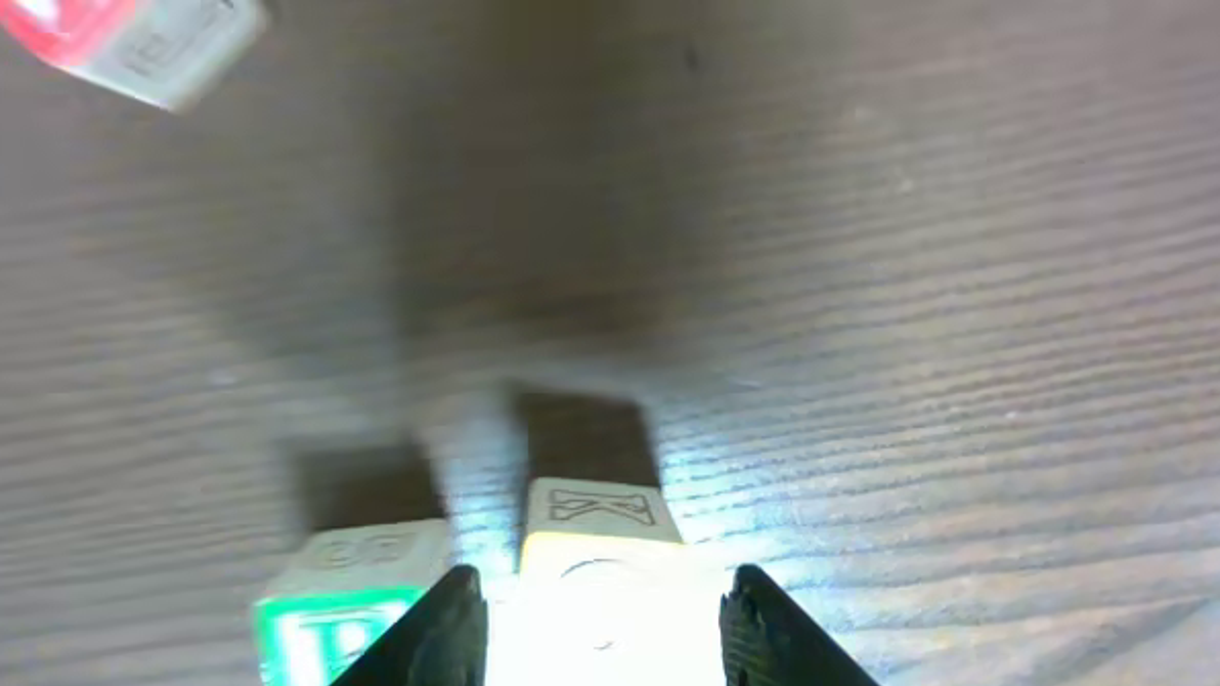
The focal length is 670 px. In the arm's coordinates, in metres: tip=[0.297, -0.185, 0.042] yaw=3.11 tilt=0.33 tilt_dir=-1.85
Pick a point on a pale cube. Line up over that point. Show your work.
Pale cube: at (594, 527)
Spot straight below the gripper: (582, 546)
Error right in the image ≈ 0.003 m
Error up in the image ≈ 0.001 m
Image right, in the arm's axes = (cos(yaw), sin(yaw)) = (cos(3.11), sin(3.11)) = (-1.000, 0.032)
Image up, in the arm's axes = (-sin(yaw), cos(yaw)) = (-0.032, -1.000)
Move = error right · image right + error up · image up = 0.003 · (-1.000, 0.032) + 0.001 · (-0.032, -1.000) = (-0.003, -0.001) m
Target = tip + move = (0.297, -0.185) + (-0.003, -0.001) = (0.294, -0.186) m
Length of the move = √((-0.003)² + (-0.001)²) = 0.003 m
Lined up already (within 0.02 m)? 0.003 < 0.02, so yes
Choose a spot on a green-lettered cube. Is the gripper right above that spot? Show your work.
Green-lettered cube: at (338, 627)
Spot straight below the gripper: (582, 546)
Error right in the image ≈ -0.043 m
Error up in the image ≈ -0.015 m
Image right, in the arm's axes = (cos(yaw), sin(yaw)) = (cos(3.11), sin(3.11)) = (-1.000, 0.032)
Image up, in the arm's axes = (-sin(yaw), cos(yaw)) = (-0.032, -1.000)
Move = error right · image right + error up · image up = -0.043 · (-1.000, 0.032) + (-0.015) · (-0.032, -1.000) = (0.043, 0.014) m
Target = tip + move = (0.297, -0.185) + (0.043, 0.014) = (0.340, -0.171) m
Length of the move = √(0.043² + 0.014²) = 0.045 m
Lined up (within 0.02 m)? 0.045 ≥ 0.02, so no
